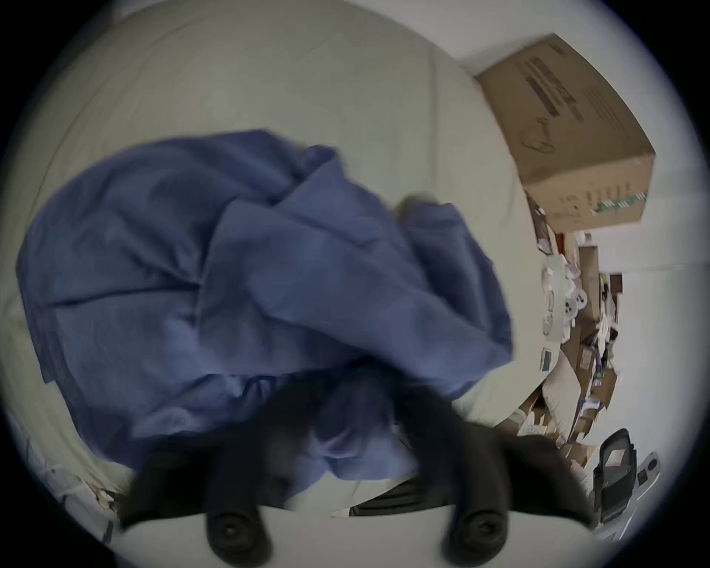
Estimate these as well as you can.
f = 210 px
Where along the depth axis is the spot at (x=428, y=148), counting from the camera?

About 227mm.

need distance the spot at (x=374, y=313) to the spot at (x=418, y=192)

About 167mm.

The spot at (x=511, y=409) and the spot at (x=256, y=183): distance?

About 586mm.

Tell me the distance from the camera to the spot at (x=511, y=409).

About 338mm.

